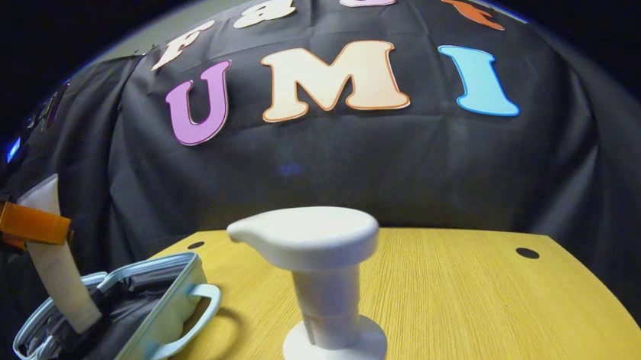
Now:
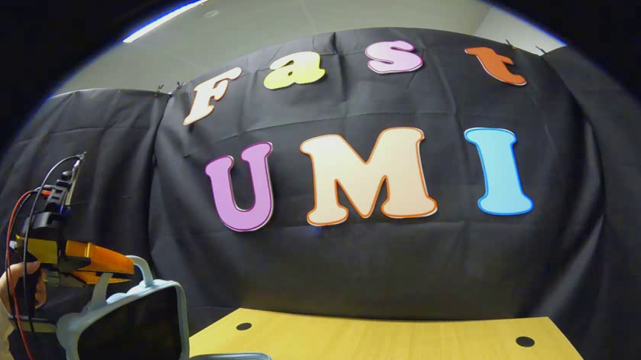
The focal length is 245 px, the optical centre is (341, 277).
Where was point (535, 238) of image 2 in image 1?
[526, 144]
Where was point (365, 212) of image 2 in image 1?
[327, 105]
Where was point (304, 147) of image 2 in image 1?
[265, 60]
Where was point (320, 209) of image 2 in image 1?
[278, 107]
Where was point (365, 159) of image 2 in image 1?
[329, 63]
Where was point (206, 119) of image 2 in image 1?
[173, 61]
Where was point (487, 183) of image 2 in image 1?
[466, 86]
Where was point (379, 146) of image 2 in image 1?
[344, 53]
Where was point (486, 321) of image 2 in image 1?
[477, 232]
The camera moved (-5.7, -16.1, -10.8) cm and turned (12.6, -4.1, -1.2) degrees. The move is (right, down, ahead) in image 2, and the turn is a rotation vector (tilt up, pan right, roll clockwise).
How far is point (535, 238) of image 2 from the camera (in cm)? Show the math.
Same point in image 1: (526, 144)
Lens distortion: too large to triangulate
Depth: about 55.8 cm
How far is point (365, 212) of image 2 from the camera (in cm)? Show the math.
Same point in image 1: (327, 105)
Lens distortion: too large to triangulate
Depth: about 68.8 cm
